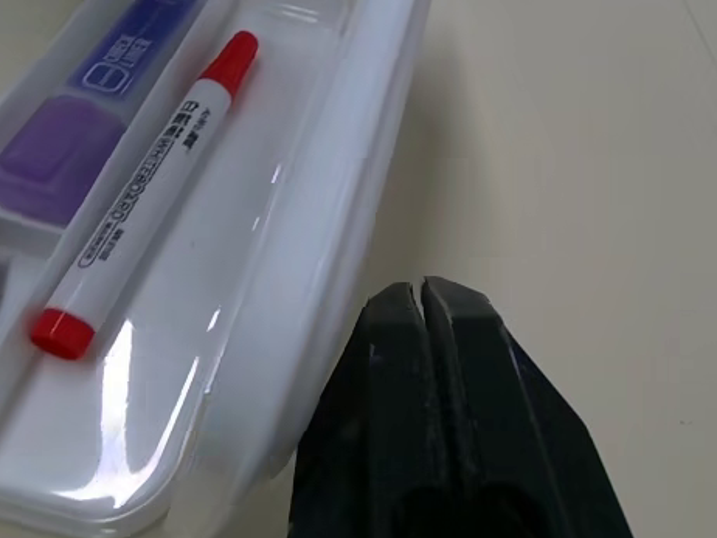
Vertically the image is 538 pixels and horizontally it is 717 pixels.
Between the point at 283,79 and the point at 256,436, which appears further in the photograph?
the point at 283,79

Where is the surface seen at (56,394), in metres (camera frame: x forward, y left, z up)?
(0.152, 0.075, -0.031)

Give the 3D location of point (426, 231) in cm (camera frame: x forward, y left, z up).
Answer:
(19.5, -2.2, 1.2)

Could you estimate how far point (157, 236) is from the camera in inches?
7.03

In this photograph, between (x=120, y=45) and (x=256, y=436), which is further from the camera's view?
(x=120, y=45)

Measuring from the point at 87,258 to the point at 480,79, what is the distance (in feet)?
0.53

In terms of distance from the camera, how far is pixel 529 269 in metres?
0.19

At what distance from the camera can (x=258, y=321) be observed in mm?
66

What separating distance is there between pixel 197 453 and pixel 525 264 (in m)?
0.15

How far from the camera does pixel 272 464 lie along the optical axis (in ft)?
0.21

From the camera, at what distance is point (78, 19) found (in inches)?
8.52

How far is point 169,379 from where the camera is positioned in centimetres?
15.9

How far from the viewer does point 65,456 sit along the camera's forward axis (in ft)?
0.48

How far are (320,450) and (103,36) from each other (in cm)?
19.9

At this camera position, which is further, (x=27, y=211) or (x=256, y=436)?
(x=27, y=211)

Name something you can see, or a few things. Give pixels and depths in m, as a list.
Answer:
- red marker (151, 193): 0.179 m

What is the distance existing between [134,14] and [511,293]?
0.541 feet

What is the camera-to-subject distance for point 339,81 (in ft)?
0.28
